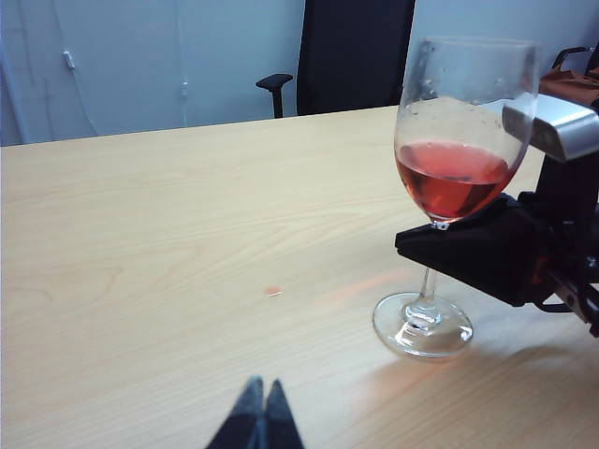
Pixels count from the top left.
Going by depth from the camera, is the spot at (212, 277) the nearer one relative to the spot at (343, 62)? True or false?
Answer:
True.
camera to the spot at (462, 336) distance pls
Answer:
~0.324 m.
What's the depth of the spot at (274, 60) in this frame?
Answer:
~1.944 m.
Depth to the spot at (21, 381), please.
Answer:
~0.271 m.
